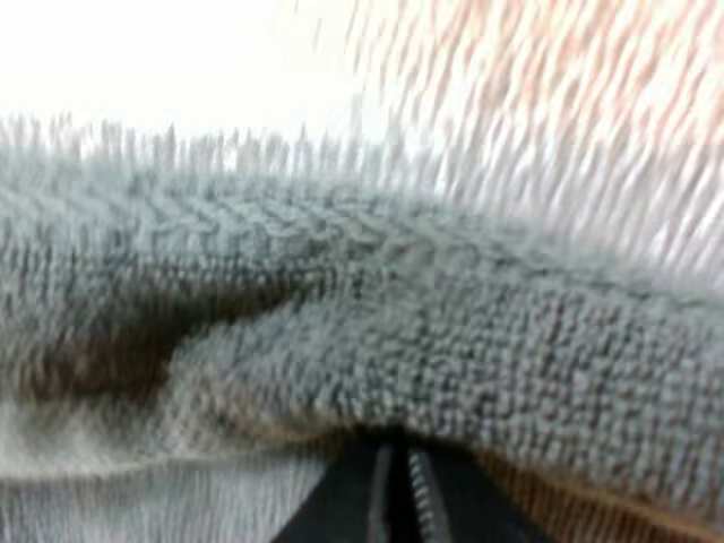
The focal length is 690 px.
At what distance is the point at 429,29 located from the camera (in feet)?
0.349

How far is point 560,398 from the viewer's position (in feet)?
0.339

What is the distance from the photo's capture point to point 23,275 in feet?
0.404

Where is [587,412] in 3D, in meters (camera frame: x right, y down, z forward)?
(0.032, 0.019, 0.103)

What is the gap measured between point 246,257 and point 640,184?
6.4 centimetres

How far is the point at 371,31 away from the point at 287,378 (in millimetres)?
57

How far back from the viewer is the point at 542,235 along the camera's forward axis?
0.358 ft

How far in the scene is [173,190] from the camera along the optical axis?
0.397 feet

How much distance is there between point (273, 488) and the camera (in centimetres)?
12.5

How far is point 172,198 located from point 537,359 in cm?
6.7

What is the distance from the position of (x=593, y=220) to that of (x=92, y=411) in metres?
0.097

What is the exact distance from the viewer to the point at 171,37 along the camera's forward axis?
0.115 m

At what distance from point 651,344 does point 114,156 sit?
0.094 metres

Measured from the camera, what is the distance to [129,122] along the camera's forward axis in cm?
12.1

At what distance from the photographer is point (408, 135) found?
111 mm

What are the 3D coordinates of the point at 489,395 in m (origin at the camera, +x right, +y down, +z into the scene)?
(0.018, 0.017, 0.104)

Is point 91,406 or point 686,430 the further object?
point 91,406

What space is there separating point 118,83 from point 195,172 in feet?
0.065

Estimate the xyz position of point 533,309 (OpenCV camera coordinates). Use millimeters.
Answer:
(25, 4, 105)

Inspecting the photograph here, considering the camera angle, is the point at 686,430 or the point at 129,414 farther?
the point at 129,414
